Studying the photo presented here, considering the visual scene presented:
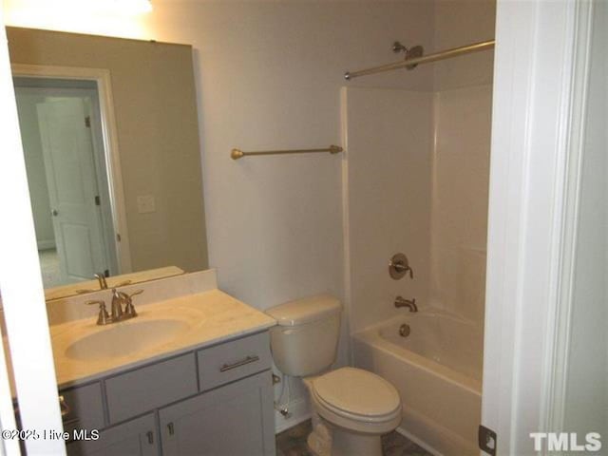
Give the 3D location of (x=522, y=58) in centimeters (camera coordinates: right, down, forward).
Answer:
(35, -27, 70)

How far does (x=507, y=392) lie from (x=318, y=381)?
1473mm

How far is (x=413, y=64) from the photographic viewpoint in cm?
214

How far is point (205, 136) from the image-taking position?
204 centimetres

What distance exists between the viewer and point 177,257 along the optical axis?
204 centimetres

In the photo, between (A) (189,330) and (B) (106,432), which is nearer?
(B) (106,432)

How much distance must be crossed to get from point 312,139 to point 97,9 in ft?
3.78

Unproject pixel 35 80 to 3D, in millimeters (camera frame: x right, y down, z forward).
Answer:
(-1004, -553, 1638)

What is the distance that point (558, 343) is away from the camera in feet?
2.43

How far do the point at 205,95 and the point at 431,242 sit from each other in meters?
1.87

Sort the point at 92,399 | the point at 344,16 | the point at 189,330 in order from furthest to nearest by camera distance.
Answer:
1. the point at 344,16
2. the point at 189,330
3. the point at 92,399

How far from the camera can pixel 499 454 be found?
2.69 ft

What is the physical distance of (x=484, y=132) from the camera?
2701 millimetres

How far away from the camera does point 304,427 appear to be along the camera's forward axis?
2.51 metres

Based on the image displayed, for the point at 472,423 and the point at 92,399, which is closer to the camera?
the point at 92,399

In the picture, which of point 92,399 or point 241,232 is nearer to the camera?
point 92,399

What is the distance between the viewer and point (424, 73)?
2.87m

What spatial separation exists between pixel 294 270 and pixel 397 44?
4.93 feet

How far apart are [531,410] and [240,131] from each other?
1.73 metres

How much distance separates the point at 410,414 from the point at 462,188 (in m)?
1.43

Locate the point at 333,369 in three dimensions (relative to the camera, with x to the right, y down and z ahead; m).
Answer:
(0.18, 0.85, 2.65)

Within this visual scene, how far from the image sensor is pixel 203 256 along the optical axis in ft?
6.87

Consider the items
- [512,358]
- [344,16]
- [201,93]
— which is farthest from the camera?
[344,16]
